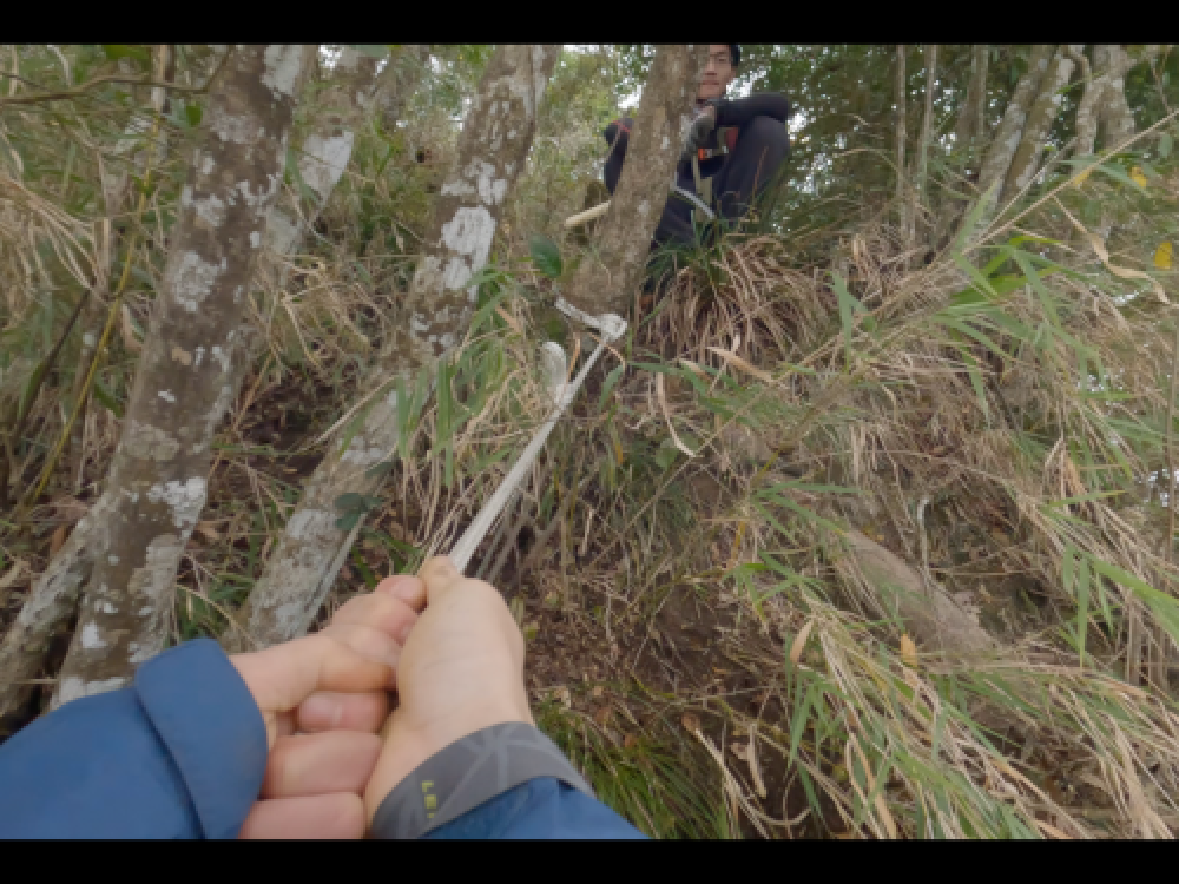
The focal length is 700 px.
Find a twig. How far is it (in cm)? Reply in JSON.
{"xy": [1104, 159], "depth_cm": 135.1}
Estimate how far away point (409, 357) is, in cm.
138.3
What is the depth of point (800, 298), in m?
1.90
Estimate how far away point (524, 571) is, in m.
1.76
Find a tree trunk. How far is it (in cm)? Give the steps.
Position in the image: (178, 378)
Edges: (88, 694), (277, 48)
Size in pixels = sqrt((277 - 88)**2 + (694 - 48)**2) = 673 px
Real size ~ 109.4 cm
Depth = focal length * real size / size in pixels = 700 * 109.4 / 673 = 113.8 cm
